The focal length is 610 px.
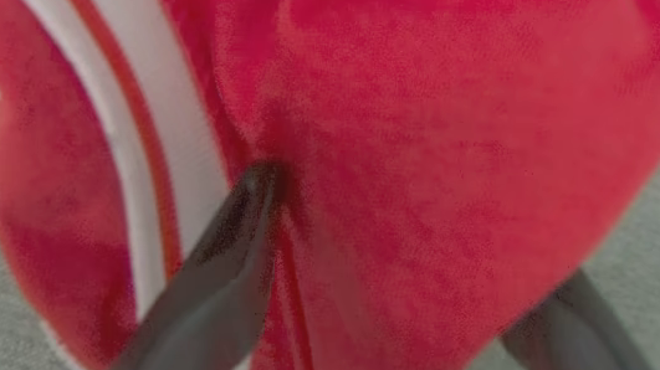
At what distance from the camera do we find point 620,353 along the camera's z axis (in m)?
0.071

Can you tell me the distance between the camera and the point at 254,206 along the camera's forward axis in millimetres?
96

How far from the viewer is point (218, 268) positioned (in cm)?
8.6

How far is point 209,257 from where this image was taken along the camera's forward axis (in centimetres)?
8.8

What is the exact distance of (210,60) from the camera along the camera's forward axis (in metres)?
0.100
